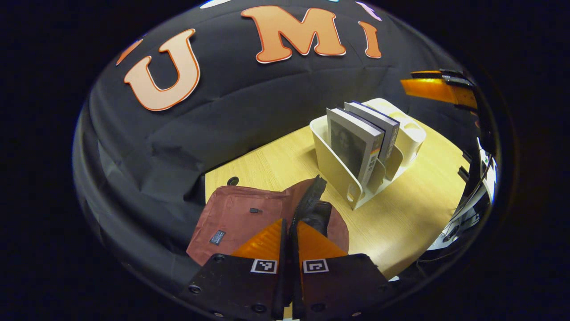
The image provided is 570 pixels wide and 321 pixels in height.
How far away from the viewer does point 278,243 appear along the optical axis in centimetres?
9.3

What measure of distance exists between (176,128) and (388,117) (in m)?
0.662

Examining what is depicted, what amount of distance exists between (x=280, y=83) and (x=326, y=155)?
1.106ft

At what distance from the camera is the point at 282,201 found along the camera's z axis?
0.359 metres

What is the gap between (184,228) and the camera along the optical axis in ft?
1.472

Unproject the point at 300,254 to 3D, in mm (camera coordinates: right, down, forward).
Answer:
(11, 70, 77)

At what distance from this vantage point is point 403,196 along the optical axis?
32.9 centimetres

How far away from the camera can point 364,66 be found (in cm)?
45.9

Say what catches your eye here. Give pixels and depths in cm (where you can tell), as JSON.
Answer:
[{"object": "schoolbag", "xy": [236, 218], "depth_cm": 33.4}, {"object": "desk", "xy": [401, 214]}]

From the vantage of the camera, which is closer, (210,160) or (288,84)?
(288,84)

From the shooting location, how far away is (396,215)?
11.84 inches

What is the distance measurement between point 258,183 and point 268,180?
0.133ft

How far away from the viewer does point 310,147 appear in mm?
600

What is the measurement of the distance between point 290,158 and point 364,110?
0.367 meters

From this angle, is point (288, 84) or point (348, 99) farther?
point (348, 99)

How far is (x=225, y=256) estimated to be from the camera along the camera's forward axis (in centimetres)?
6.5

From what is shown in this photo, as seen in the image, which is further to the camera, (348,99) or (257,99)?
(348,99)

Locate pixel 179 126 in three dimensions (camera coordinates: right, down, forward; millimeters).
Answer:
(-392, -155, 413)
